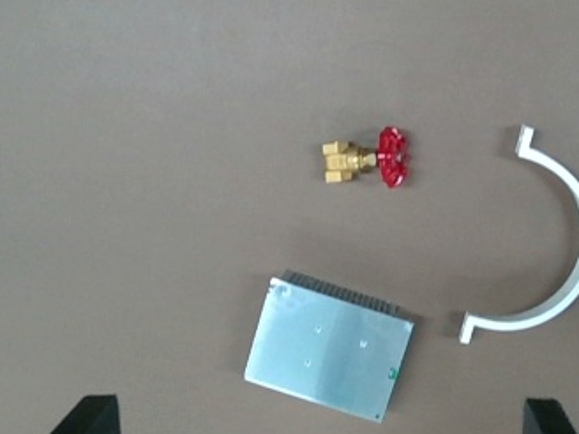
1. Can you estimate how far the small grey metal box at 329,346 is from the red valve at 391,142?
188 mm.
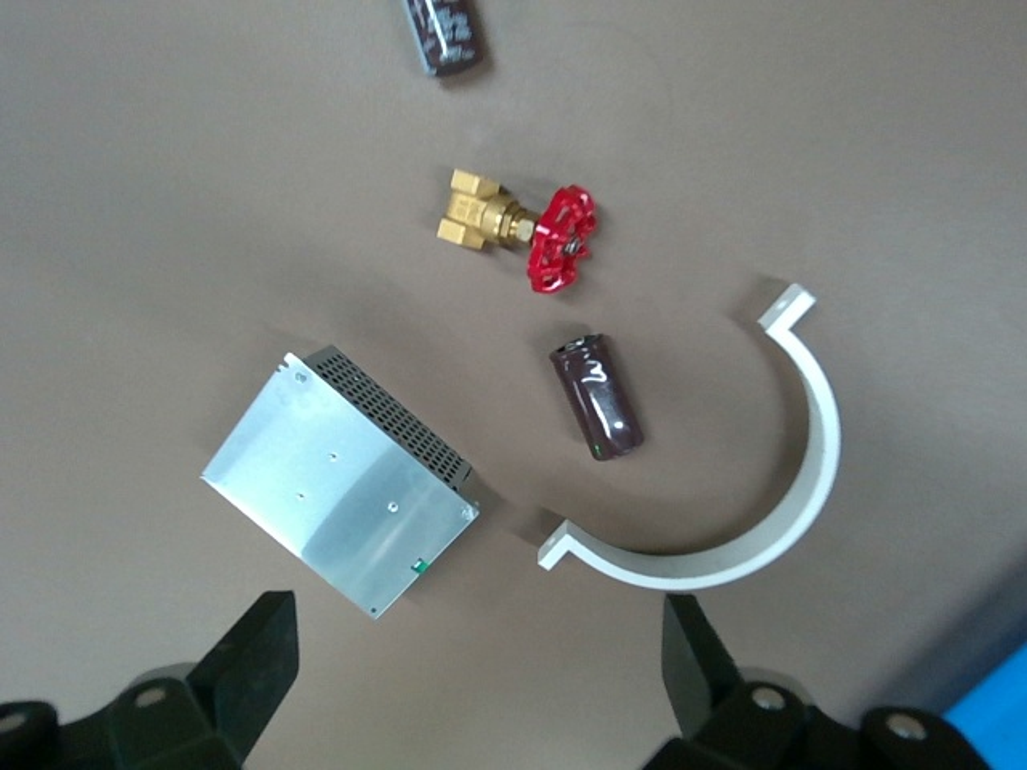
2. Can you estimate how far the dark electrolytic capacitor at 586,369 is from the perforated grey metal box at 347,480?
141 mm.
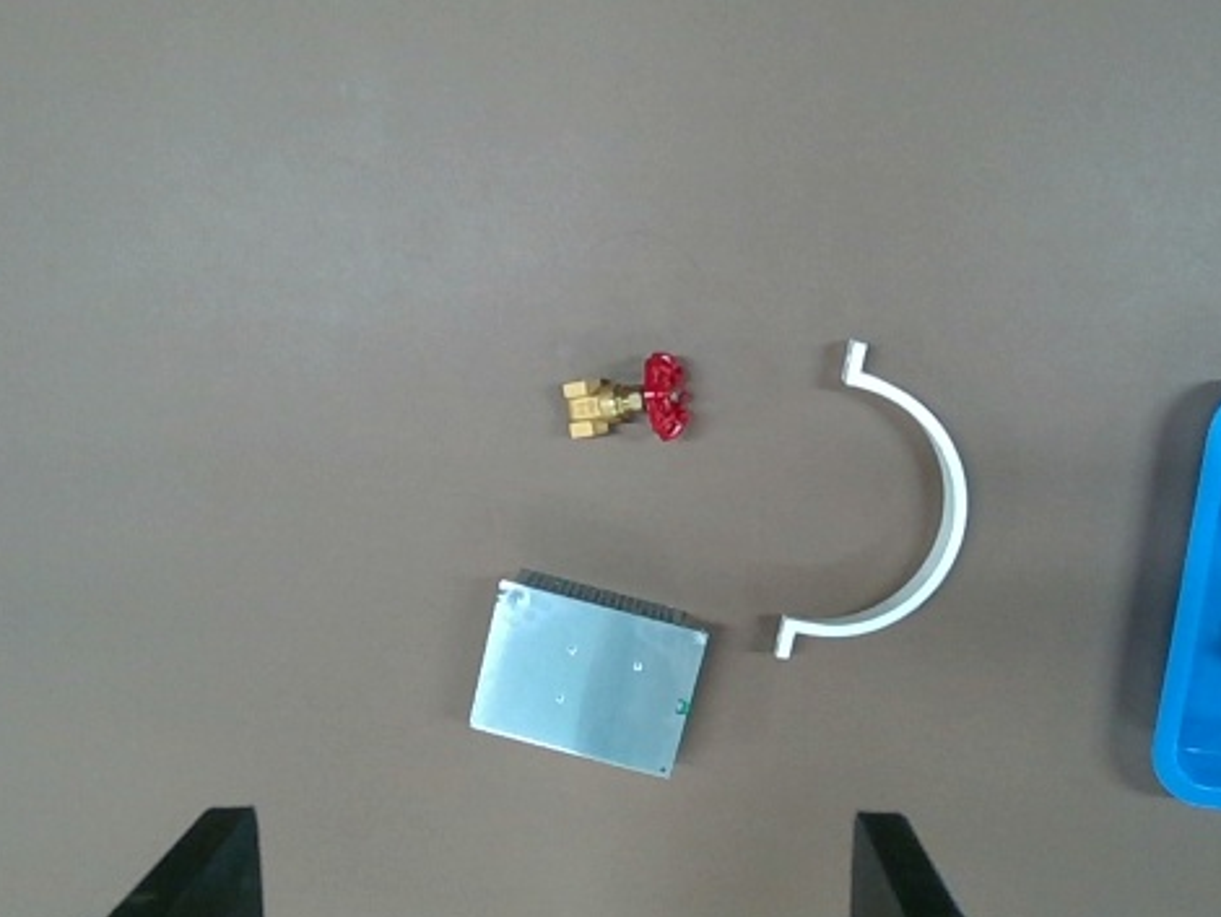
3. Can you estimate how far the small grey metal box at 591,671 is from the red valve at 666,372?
187 mm.
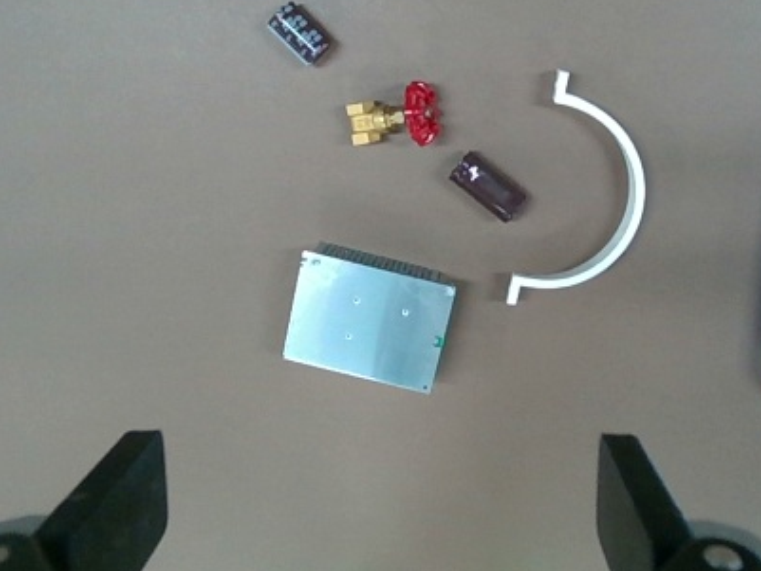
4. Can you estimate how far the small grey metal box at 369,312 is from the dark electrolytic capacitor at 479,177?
144 mm.
